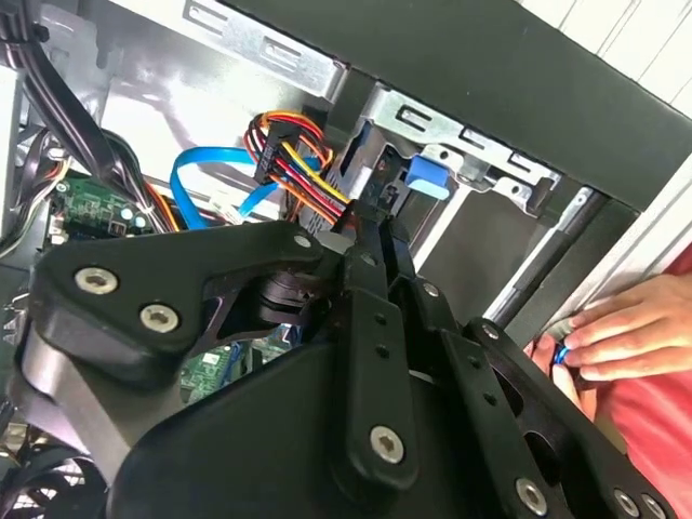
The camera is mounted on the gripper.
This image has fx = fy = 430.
In this photo, of pixel (x=369, y=136) and pixel (x=134, y=335), the one closer to the camera is pixel (x=134, y=335).
The camera depth at pixel (x=127, y=335) is 0.063 meters.
In this image, pixel (x=527, y=257) is behind pixel (x=492, y=347) by roughly 0.071 meters.
As the crow flies, pixel (x=527, y=257) to pixel (x=434, y=23) is 0.104 meters.
